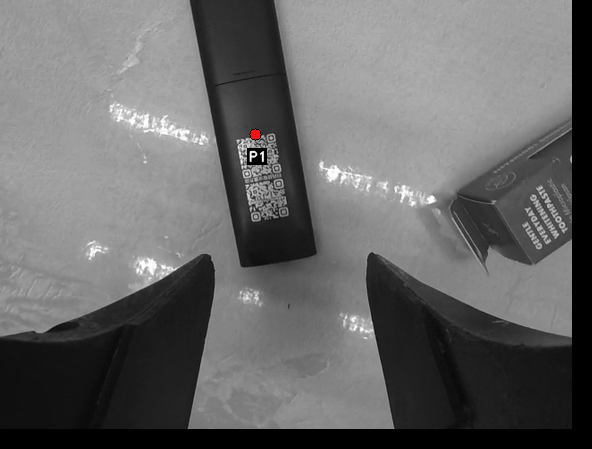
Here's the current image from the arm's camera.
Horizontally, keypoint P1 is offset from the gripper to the left.
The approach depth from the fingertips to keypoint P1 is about 0.056 m.
